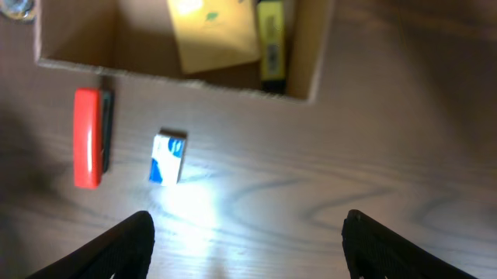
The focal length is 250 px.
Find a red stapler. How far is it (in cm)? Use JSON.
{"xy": [94, 100], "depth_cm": 23.0}
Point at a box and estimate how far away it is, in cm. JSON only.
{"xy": [107, 37], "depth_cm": 24.3}
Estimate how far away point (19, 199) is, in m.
0.283
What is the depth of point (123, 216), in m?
0.293
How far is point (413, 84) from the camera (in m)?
0.282
